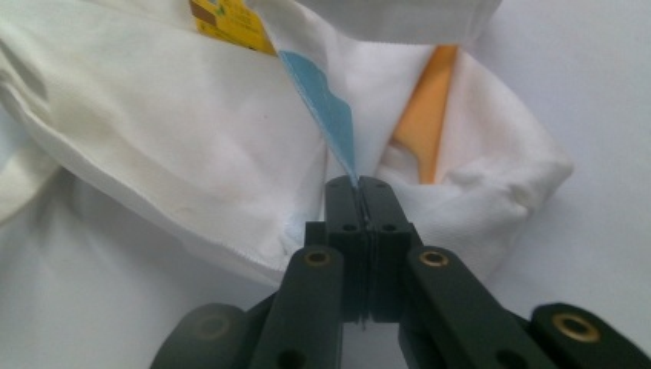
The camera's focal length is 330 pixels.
Is pixel (393,265) more remote from the camera than pixel (590,243)?
[1] No [2] Yes

[1]

Which sits in front relative to the camera, pixel (499,268) or pixel (356,257)?
[1] pixel (356,257) [2] pixel (499,268)

[1]

If I drew a straight line from pixel (590,243) to pixel (99,274), how long would it be?
[1] 204 millimeters [2] 104 millimeters

[1]

I need the actual distance from pixel (393,265) to pixel (356,257), not the on-screen one.

9 millimeters

camera to pixel (99,274) distance pls
[1] 138 millimeters [2] 36 millimeters [3] 71 millimeters

[1]

Not the pixel distance, the real one: how far is pixel (447,277) from pixel (499,268)?
[1] 60 millimeters [2] 173 millimeters [3] 121 millimeters [4] 85 millimeters

[4]

I want to know how far pixel (447,277) is from the camera.
[1] 45 millimeters [2] 96 millimeters [3] 66 millimeters [4] 141 millimeters

[3]

